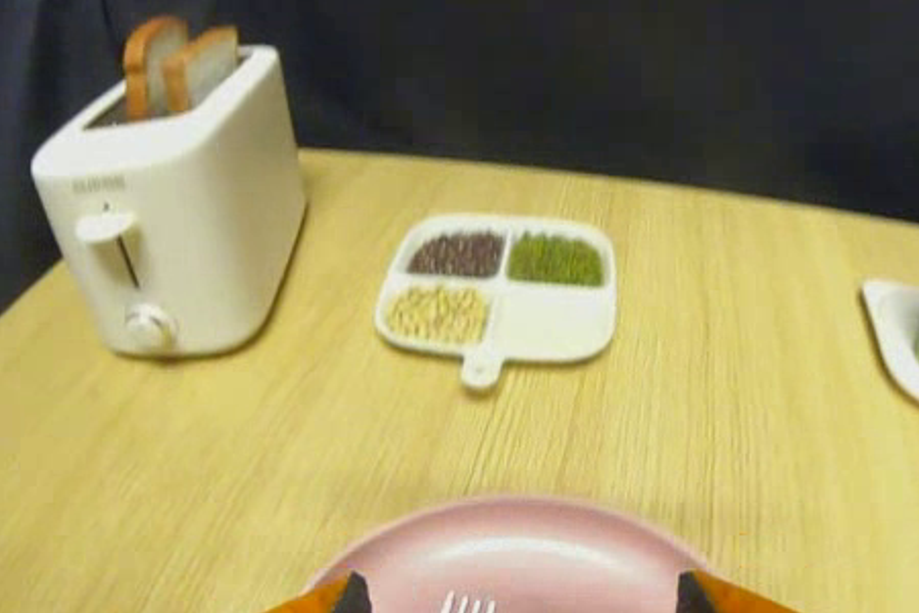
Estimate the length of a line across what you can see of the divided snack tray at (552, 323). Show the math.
Actual size: about 16.4 cm
Edges: (379, 295), (616, 309)
Size in pixels = sqrt((616 - 379)^2 + (309 - 295)^2) = 237 px
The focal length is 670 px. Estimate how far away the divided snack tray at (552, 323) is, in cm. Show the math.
Depth = focal length * actual size / size in pixels = 670 * 16.4 / 237 = 46.4 cm
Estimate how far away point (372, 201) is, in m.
0.606
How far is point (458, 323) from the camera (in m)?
0.436
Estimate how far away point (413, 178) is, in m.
0.650
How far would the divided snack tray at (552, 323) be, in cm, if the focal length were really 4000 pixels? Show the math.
Depth = focal length * actual size / size in pixels = 4000 * 16.4 / 237 = 276.8 cm
